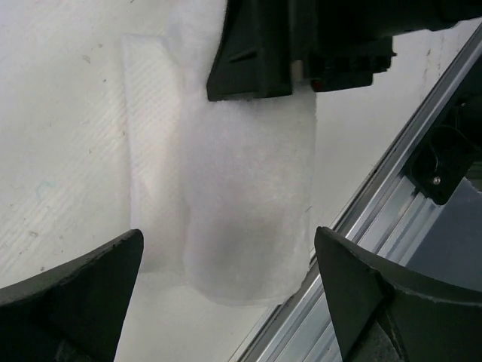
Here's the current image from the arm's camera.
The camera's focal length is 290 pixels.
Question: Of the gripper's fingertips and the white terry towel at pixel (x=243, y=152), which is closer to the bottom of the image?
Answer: the gripper's fingertips

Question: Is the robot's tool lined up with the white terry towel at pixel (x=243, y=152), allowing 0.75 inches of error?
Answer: yes

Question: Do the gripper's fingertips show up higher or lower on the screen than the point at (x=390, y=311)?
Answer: higher

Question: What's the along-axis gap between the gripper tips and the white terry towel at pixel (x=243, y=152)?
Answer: approximately 2.1 inches

